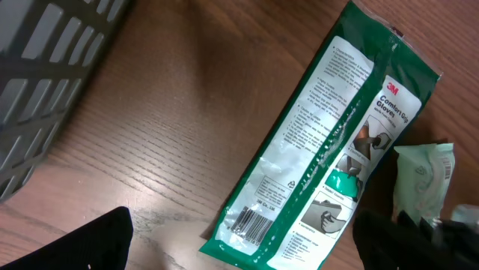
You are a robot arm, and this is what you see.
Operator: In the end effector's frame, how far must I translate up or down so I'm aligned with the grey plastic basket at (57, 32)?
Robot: up 66 mm
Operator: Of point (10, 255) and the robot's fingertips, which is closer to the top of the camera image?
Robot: the robot's fingertips
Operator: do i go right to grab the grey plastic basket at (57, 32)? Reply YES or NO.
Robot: NO
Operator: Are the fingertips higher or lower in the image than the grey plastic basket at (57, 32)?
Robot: lower
